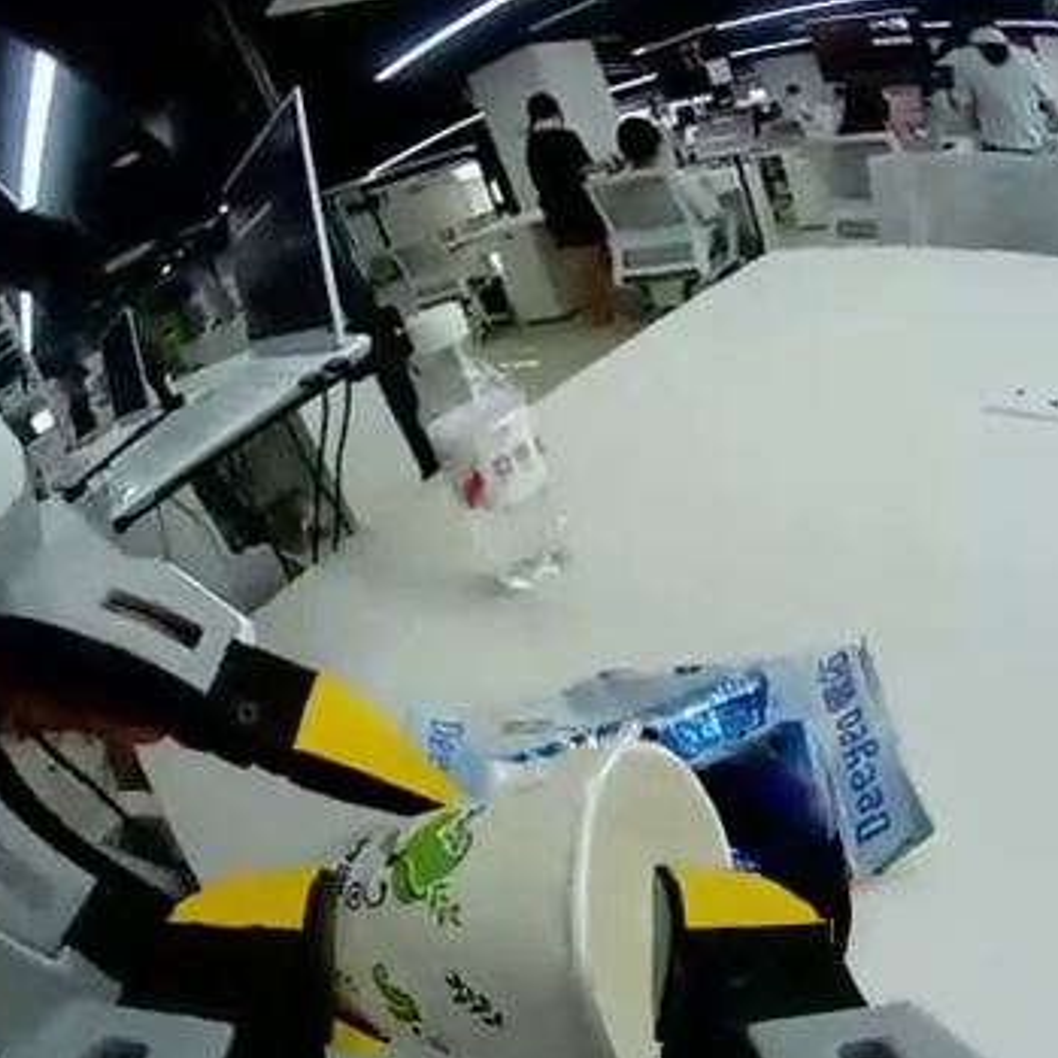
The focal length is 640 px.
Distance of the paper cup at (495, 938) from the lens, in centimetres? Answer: 8.8 centimetres
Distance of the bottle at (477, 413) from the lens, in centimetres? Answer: 33.4 centimetres
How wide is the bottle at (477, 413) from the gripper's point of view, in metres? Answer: 0.056 metres
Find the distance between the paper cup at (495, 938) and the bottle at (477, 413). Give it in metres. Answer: 0.286 metres
